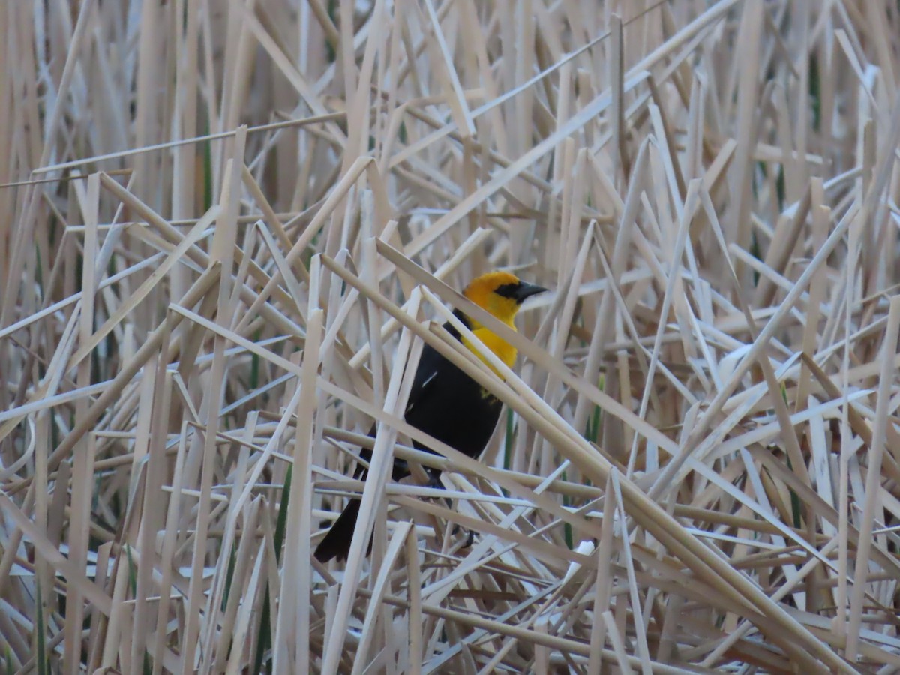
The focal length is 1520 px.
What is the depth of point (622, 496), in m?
0.721
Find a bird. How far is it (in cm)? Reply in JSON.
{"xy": [446, 395], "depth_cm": 100.4}
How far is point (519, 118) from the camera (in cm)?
101.2
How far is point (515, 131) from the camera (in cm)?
103.2
